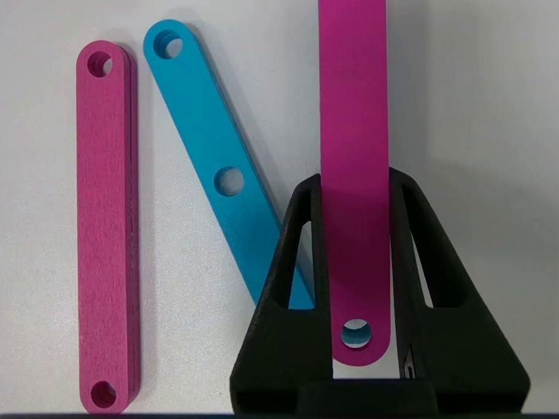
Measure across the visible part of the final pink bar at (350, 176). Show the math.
Real span ~ 2.0 cm
Edge pixels: (320, 177), (389, 176)
Apparent span = sqrt((389 - 320)**2 + (177 - 176)**2) = 69 px
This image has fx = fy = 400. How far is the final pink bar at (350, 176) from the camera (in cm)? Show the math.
Depth = focal length * real span / apparent span = 400 * 2.0 / 69 = 11.6 cm
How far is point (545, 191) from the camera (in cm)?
12.8
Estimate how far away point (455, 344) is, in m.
0.075
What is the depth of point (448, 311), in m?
0.082
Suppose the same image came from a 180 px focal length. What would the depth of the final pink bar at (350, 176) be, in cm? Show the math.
Depth = focal length * real span / apparent span = 180 * 2.0 / 69 = 5.2 cm
